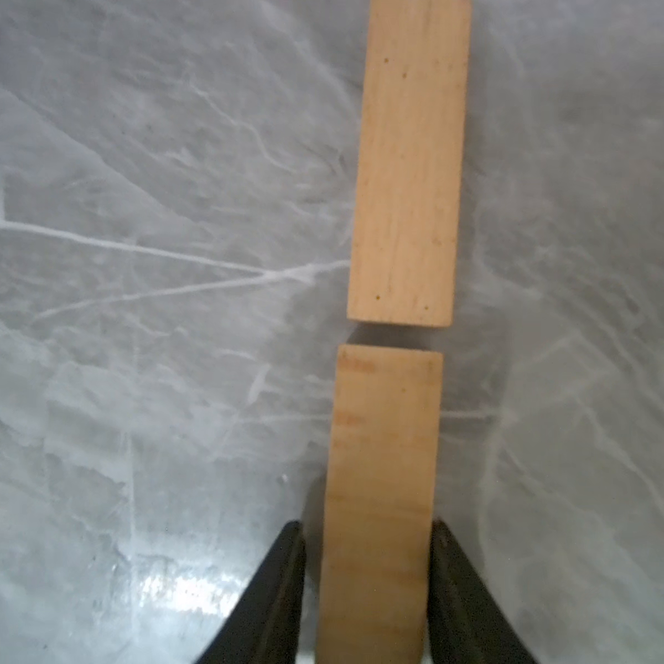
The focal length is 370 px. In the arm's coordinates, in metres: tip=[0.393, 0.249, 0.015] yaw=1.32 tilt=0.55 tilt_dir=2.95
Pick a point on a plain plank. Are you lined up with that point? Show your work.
Plain plank: at (379, 460)
Where the gripper would land: (363, 543)
Error right in the picture ≈ 0.005 m
Error up in the picture ≈ 0.022 m
Picture right, in the arm's axes = (cos(yaw), sin(yaw)) = (cos(1.32), sin(1.32)) = (0.248, 0.969)
Picture up, in the arm's axes = (-sin(yaw), cos(yaw)) = (-0.969, 0.248)
Move = error right × picture right + error up × picture up = 0.005 × (0.248, 0.969) + 0.022 × (-0.969, 0.248) = (-0.020, 0.010) m
Goal = tip + move = (0.393, 0.249) + (-0.020, 0.010) = (0.373, 0.259) m
Length of the move = √((-0.020)² + 0.010²) = 0.022 m
Lined up (within 0.02 m)? 0.022 ≥ 0.02, so no
